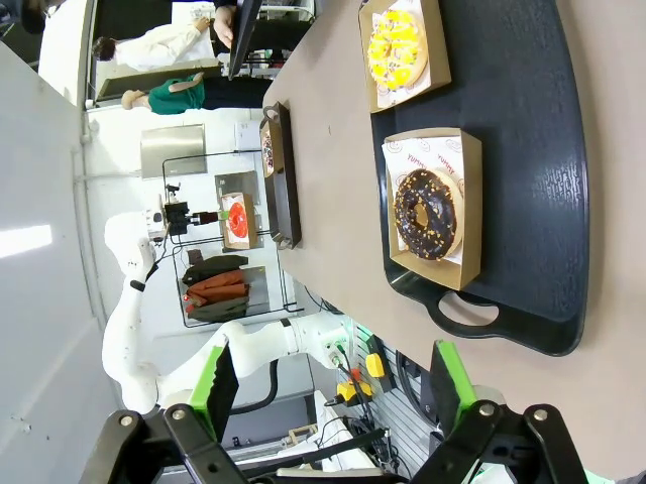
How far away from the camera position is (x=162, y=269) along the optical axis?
412.4 cm

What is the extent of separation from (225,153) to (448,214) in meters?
4.34

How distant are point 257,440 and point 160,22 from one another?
5.43m

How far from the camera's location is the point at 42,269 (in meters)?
2.52

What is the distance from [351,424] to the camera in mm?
1097

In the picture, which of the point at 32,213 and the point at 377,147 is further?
the point at 32,213

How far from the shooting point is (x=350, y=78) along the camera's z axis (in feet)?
1.74

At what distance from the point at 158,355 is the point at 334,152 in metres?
4.46

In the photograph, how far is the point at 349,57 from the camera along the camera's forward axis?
52.0cm

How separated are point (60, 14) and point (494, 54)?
4741 mm

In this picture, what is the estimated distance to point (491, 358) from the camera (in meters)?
0.33

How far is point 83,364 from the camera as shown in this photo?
9.842 ft

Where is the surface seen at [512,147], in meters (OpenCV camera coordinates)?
(0.153, -0.085, 0.270)

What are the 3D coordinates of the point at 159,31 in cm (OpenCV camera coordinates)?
(-111.8, -145.4, 195.7)

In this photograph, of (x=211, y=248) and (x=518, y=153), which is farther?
(x=211, y=248)

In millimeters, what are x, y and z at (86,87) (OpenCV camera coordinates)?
(-3052, -2058, 3596)

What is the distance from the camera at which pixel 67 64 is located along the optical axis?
9.891 ft

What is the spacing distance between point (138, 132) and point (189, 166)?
794 mm

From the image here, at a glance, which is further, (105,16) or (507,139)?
(105,16)

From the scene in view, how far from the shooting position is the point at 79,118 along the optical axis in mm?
3533

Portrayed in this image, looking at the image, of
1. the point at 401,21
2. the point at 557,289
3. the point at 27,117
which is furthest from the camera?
the point at 27,117

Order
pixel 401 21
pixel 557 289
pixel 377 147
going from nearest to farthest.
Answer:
pixel 557 289
pixel 401 21
pixel 377 147

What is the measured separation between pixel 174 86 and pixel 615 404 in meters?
2.96
